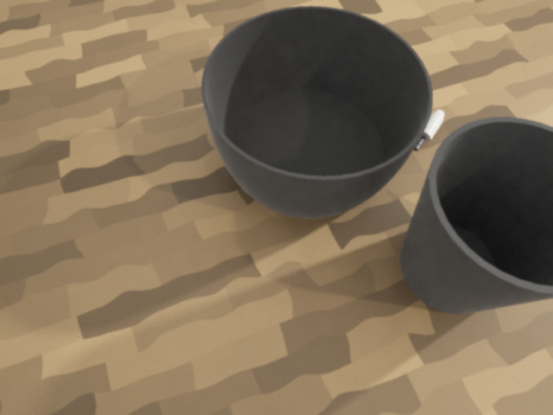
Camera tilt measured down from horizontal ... 62 degrees
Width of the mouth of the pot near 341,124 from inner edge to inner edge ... 13 centimetres
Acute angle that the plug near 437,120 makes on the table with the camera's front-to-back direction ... 33 degrees
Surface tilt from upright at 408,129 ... 8 degrees
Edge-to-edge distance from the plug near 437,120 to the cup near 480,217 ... 5 centimetres
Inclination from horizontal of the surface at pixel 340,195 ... 87 degrees
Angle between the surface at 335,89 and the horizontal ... 70 degrees
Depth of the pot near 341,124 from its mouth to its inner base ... 6 centimetres
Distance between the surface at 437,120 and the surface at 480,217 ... 8 centimetres
